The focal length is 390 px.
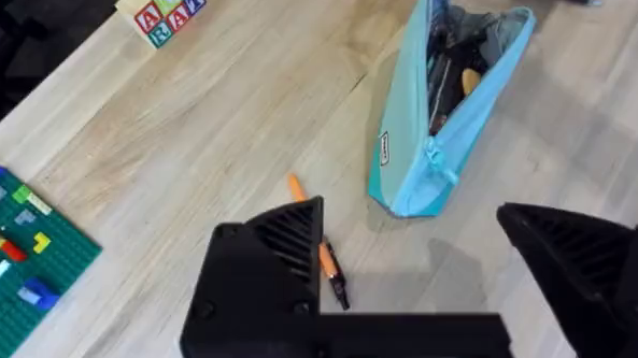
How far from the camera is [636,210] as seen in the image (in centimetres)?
39.2

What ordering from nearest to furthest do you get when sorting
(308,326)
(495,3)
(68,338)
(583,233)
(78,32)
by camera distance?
(308,326) → (583,233) → (68,338) → (495,3) → (78,32)

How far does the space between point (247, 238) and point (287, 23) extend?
0.411m

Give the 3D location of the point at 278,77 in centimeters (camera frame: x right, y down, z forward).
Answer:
(-4.8, -11.9, 46.2)

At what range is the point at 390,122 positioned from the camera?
1.224 ft

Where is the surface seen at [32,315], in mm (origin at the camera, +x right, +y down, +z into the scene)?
(-281, 134, 388)

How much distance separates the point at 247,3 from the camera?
499 mm

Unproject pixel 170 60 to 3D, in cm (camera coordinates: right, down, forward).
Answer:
(-18.0, -14.4, 47.8)

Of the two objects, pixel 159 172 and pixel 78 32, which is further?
pixel 78 32

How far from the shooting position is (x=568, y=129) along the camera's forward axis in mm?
423

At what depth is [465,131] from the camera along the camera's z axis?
0.368 metres

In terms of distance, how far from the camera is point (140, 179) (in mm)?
431

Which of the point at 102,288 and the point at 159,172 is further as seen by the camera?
the point at 159,172

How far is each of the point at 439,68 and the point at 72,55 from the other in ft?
1.448

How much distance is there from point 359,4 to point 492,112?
209 millimetres

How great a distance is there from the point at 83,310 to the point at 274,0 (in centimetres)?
41.2

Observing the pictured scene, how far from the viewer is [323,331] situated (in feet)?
0.316

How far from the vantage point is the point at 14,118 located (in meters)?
0.464

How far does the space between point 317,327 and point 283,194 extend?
0.321m

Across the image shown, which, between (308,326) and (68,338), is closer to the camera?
(308,326)

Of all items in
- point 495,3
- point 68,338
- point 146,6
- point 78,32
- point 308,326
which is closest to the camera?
point 308,326

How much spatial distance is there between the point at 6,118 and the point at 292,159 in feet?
1.123

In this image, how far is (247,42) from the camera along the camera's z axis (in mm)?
480
